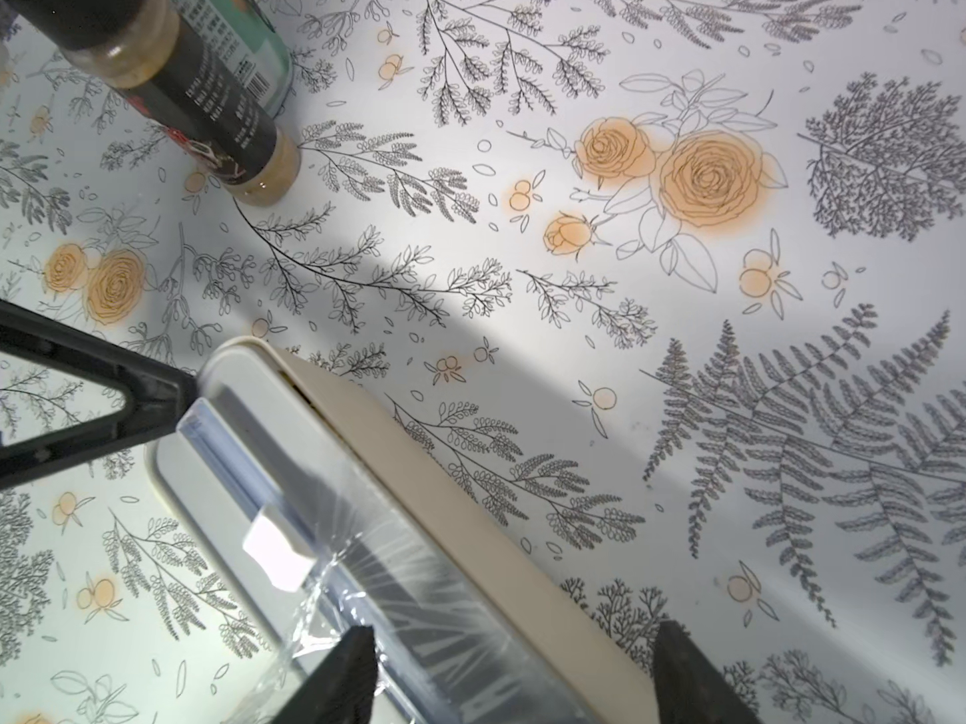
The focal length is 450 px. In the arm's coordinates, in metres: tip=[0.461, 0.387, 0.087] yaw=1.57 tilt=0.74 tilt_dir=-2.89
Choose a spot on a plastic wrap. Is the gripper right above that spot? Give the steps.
Plastic wrap: pixel (413, 615)
Spot straight below the gripper: (512, 645)
Gap right in the picture: about -0.022 m
Gap up in the picture: about 0.004 m
Picture right, in the arm's axes = (cos(yaw), sin(yaw)) = (cos(1.57), sin(1.57)) = (0.001, 1.000)
Picture up, in the arm's axes = (-sin(yaw), cos(yaw)) = (-1.000, 0.001)
Move = gap right * picture right + gap up * picture up = -0.022 * (0.001, 1.000) + 0.004 * (-1.000, 0.001) = (-0.004, -0.022) m
Target = tip + move = (0.461, 0.387) + (-0.004, -0.022) = (0.457, 0.365) m
Distance to move = sqrt((-0.004)^2 + (-0.022)^2) = 0.022 m
Lined up (within 0.02 m)? 0.022 >= 0.02, so no
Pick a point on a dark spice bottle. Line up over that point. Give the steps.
Dark spice bottle: pixel (195, 80)
Spot straight below the gripper: (512, 645)
Gap right in the picture: about -0.124 m
Gap up in the picture: about 0.172 m
Picture right, in the arm's axes = (cos(yaw), sin(yaw)) = (cos(1.57), sin(1.57)) = (0.001, 1.000)
Picture up, in the arm's axes = (-sin(yaw), cos(yaw)) = (-1.000, 0.001)
Move = gap right * picture right + gap up * picture up = -0.124 * (0.001, 1.000) + 0.172 * (-1.000, 0.001) = (-0.172, -0.124) m
Target = tip + move = (0.461, 0.387) + (-0.172, -0.124) = (0.289, 0.263) m
Distance to move = sqrt((-0.172)^2 + (-0.124)^2) = 0.212 m
Lined up before the move (within 0.02 m)? 0.212 >= 0.02, so no
